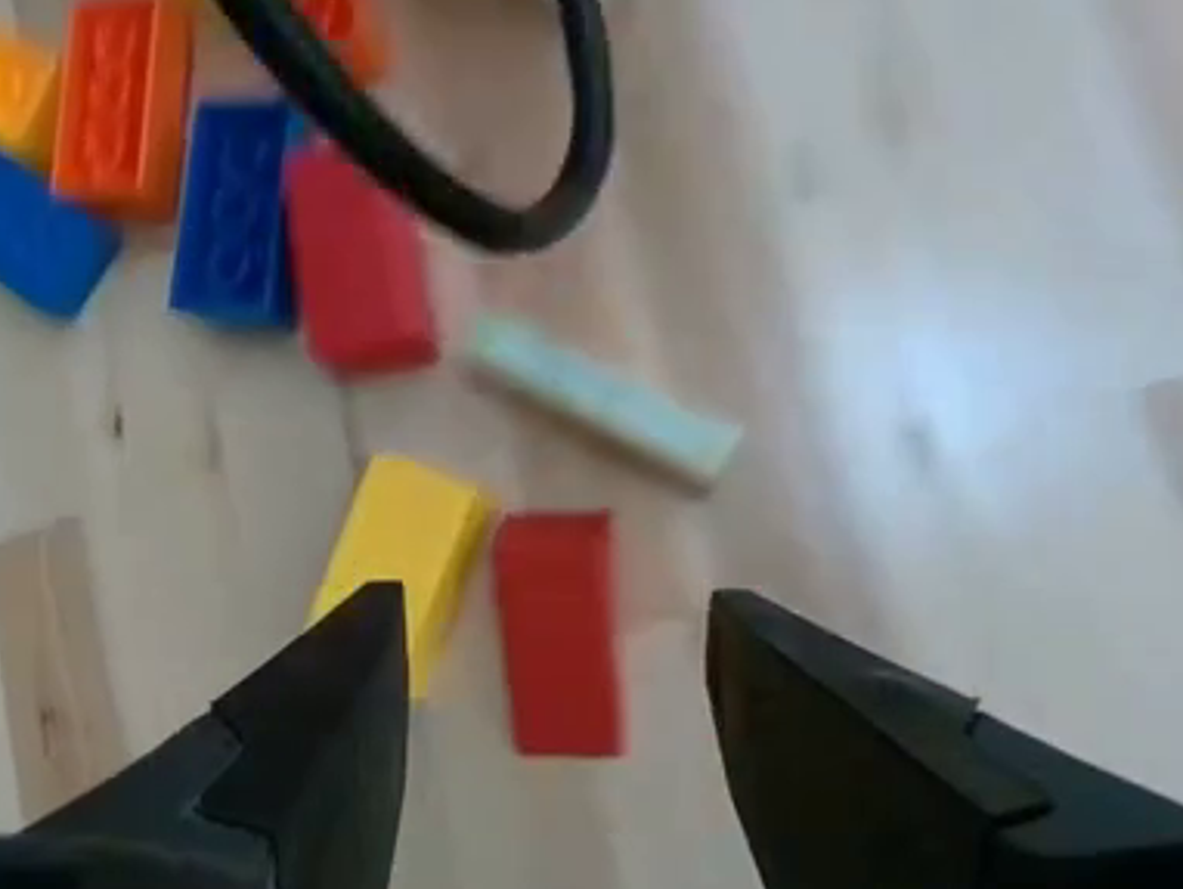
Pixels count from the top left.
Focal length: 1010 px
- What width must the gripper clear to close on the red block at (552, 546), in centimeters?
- Approximately 2.8 cm.
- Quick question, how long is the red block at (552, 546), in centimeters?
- Approximately 6.3 cm.
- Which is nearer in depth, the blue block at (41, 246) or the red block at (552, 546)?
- The red block.
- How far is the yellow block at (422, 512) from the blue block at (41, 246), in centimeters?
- Approximately 15.0 cm.
